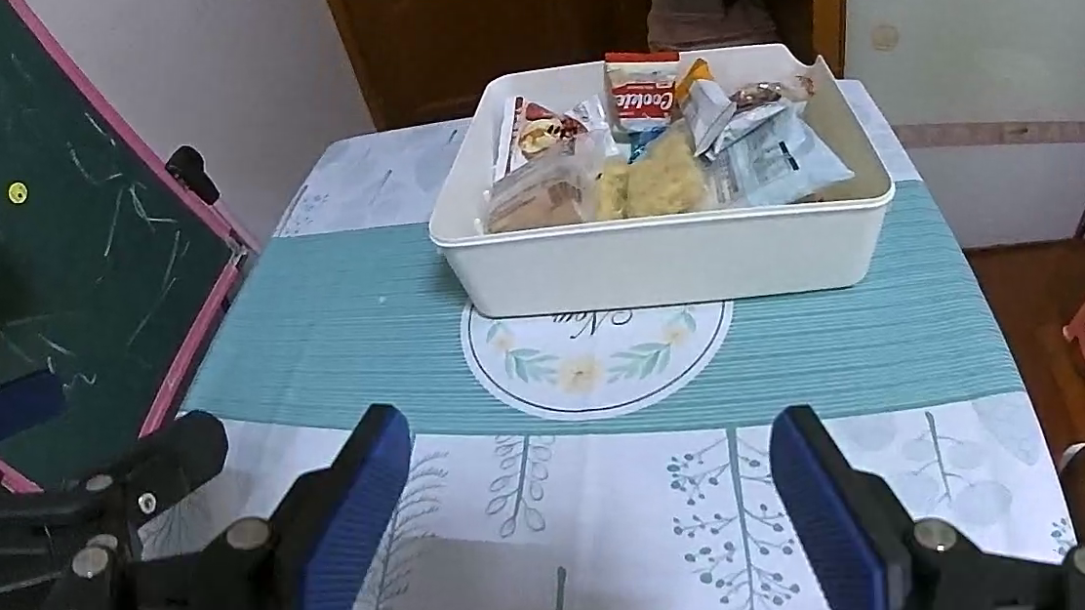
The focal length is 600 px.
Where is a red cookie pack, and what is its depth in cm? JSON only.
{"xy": [639, 95], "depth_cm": 55.0}
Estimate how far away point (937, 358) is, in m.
0.350
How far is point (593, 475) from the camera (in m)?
0.343
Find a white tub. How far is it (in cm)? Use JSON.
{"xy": [666, 256], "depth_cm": 38.9}
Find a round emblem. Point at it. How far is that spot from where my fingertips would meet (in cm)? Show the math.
Where the fingertips would meet: at (593, 418), depth ≈ 12.9 cm
Round emblem: at (598, 353), depth ≈ 41.1 cm
Ahead = object depth - fingertip depth = 41.1 - 12.9 = 28.2 cm
Right of the fingertips ≈ 0.6 cm
Down from the fingertips ≈ 3.3 cm
Distance = √(ahead² + right² + down²) = √(28.2² + 0.6² + 3.3²) = 28.4 cm
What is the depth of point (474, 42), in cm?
168.7
